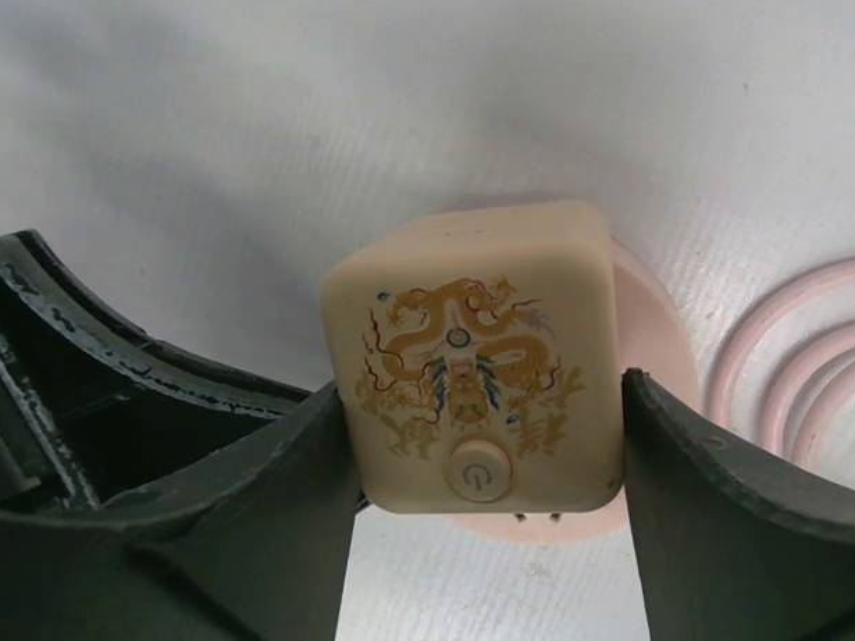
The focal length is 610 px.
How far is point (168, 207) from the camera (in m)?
0.220
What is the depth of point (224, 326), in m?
0.226
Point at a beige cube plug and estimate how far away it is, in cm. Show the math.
Location: (470, 306)
Edges: (335, 372), (616, 354)
Size in the image = √((616 − 335)² + (372 − 354)²) = 282 px
Real size ≈ 5.6 cm
Depth = focal length × real size / size in the image = 610 × 5.6 / 282 = 12.1 cm
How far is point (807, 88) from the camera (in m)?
0.191
